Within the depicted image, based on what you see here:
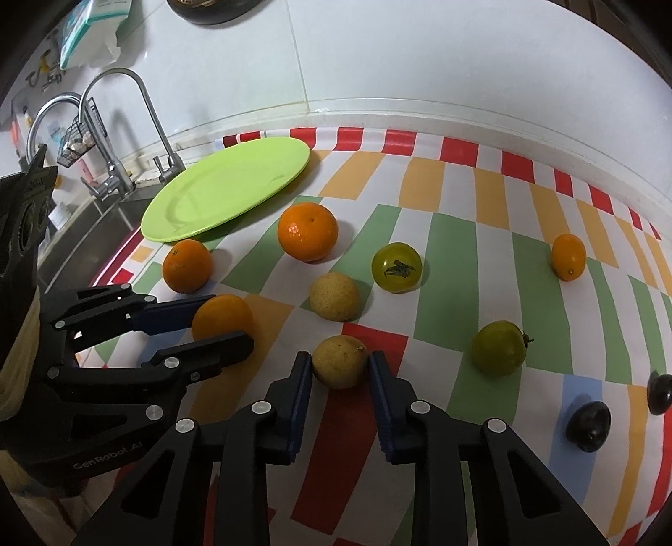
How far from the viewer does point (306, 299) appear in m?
0.16

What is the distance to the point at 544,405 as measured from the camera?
9.6 cm

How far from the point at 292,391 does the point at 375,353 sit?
0.141 feet

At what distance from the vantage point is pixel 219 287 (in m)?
0.17

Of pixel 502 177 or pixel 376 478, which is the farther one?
pixel 502 177

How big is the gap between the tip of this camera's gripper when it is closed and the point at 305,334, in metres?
0.03

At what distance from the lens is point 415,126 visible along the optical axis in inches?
10.18

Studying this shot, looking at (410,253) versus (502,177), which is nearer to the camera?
(410,253)

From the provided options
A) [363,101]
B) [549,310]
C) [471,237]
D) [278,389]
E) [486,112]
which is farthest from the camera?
[363,101]

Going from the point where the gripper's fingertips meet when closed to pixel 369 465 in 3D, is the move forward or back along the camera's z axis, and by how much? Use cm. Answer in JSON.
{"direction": "back", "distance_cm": 3.2}

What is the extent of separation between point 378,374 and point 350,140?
29.3 cm

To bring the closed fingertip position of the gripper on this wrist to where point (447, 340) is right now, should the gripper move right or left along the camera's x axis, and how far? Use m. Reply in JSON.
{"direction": "right", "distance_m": 0.057}

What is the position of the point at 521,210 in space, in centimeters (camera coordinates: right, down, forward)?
(16.8, -7.3, 18.9)

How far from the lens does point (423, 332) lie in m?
0.14

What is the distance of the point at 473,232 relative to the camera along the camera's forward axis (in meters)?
0.18

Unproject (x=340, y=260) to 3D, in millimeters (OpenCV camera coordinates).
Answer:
(0, -20, 175)

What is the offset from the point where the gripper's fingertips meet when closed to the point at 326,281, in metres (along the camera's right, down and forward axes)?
(-0.009, -0.041, 0.010)

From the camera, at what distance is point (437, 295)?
14.8cm

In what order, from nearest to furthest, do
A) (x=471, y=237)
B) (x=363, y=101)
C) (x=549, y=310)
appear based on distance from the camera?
(x=549, y=310) → (x=471, y=237) → (x=363, y=101)

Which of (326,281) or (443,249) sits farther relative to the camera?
(443,249)

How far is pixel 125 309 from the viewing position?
4.37 inches

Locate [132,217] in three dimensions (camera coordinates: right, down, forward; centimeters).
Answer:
(-38.3, -13.3, 35.0)

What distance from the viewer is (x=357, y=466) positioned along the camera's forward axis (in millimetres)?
97

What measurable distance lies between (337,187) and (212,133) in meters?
0.31

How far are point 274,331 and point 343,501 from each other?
0.329ft

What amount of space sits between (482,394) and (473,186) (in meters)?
0.20

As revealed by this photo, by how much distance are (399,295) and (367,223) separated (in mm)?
72
